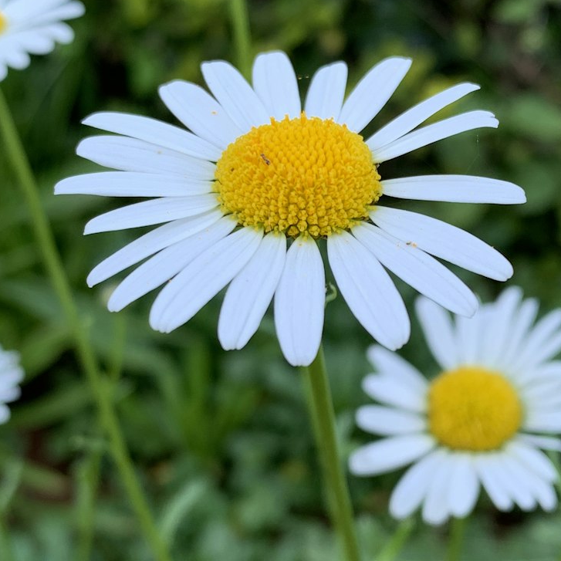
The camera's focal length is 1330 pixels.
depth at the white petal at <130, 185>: 6.4 inches.
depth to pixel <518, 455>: 8.4 inches.
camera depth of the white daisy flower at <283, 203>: 6.4 inches.
